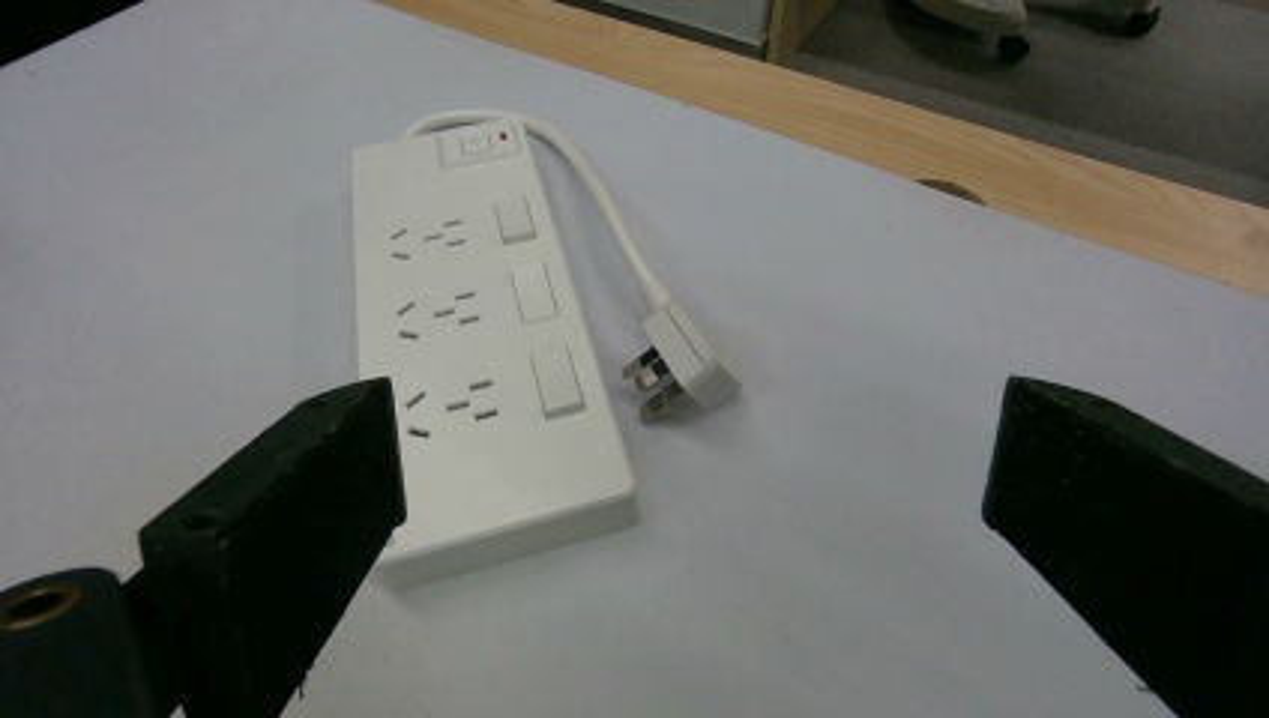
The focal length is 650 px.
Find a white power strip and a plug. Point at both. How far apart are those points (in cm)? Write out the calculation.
White power strip: pixel (474, 336), depth ~ 24.3 cm
Plug: pixel (680, 372), depth ~ 22.5 cm
Offset in the image plane ~ 7.7 cm
Depth offset = 24.3 - 22.5 = 1.8 cm
Distance = sqrt(offset in the image plane**2 + depth offset**2) = sqrt(7.7**2 + 1.8**2) = 7.9 cm
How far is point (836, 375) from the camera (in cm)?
25.8
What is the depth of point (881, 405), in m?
0.249
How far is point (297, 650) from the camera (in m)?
0.070
